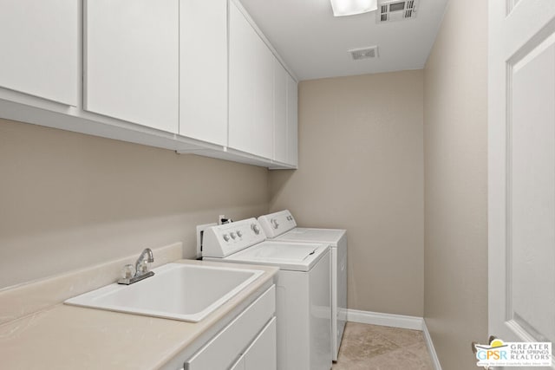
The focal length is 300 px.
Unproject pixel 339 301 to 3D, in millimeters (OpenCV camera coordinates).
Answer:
(506, 948, 2461)

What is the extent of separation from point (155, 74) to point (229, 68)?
630mm

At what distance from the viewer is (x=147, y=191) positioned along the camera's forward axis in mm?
1569

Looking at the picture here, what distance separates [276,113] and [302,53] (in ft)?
1.85

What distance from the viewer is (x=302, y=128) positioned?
318 centimetres

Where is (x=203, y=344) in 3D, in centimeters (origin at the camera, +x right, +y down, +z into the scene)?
(-23, 49, 92)

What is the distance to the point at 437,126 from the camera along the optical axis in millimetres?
2168

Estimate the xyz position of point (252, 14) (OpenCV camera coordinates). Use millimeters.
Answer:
(-160, -1109, 1957)

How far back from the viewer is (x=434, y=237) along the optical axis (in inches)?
90.1

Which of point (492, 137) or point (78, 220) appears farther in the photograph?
point (78, 220)

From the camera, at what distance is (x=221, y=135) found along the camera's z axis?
1574 millimetres

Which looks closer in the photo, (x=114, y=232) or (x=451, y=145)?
(x=114, y=232)

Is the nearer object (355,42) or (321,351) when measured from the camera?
(321,351)

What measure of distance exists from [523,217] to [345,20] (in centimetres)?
179

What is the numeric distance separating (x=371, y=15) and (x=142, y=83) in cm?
160

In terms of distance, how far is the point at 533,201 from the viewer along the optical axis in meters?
0.64

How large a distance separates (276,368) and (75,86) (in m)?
1.53

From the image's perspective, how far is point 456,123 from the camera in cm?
163

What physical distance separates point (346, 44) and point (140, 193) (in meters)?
1.88

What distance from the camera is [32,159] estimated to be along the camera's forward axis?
41.2 inches

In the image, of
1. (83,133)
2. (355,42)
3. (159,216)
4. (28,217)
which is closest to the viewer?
(28,217)

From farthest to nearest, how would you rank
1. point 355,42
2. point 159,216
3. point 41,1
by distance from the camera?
point 355,42, point 159,216, point 41,1

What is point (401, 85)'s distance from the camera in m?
2.88
